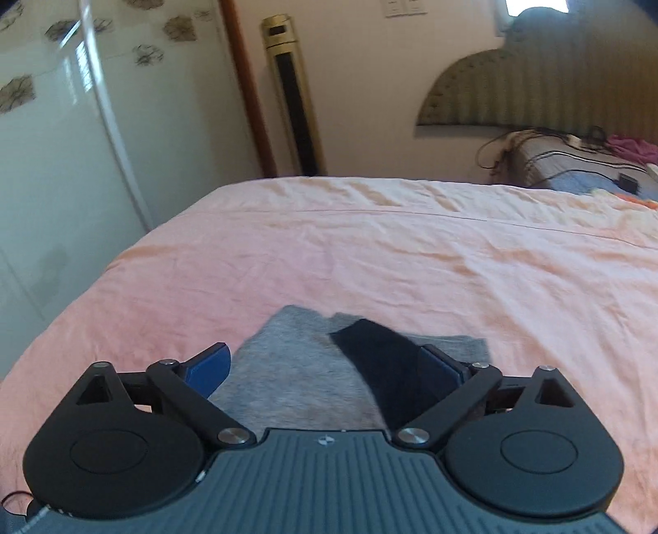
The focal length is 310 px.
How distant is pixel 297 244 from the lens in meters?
0.395

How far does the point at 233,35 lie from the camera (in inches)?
40.76

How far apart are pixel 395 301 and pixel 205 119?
117.0 cm

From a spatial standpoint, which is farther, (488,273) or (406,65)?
(406,65)

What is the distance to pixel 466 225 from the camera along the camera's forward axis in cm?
35.8

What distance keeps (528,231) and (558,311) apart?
0.142 metres

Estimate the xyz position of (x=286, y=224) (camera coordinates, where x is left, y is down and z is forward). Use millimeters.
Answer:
(58, -74, 447)

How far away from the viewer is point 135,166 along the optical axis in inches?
30.79

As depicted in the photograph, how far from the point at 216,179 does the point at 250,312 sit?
1060mm

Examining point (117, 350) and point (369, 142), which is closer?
point (117, 350)

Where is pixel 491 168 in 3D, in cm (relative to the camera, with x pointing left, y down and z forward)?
(-66.8, -43.1, 104.7)

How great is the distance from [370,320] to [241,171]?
4.173 feet

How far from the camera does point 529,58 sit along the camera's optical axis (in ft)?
2.371

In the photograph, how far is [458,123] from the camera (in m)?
1.010

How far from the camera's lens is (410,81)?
98.6cm

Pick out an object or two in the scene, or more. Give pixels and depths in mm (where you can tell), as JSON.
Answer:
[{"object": "wrinkled pink bedsheet", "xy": [370, 255], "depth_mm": 347}, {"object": "tall gold-and-black tower fan", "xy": [292, 98], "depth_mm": 994}, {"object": "cream wall", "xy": [362, 74], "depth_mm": 1027}, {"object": "small window", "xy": [534, 1]}]

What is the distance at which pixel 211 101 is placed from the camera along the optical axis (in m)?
1.075
